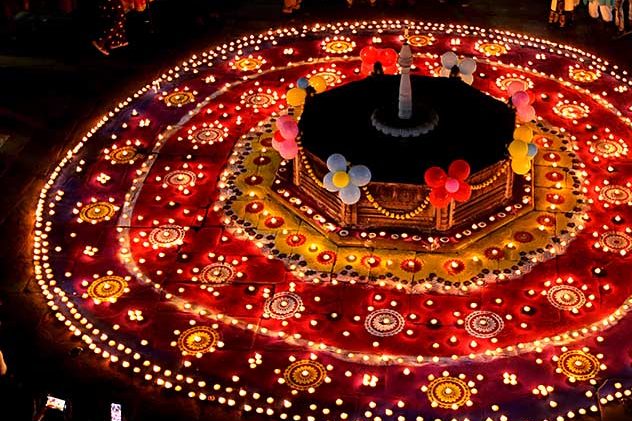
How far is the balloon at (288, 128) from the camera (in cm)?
1182.8
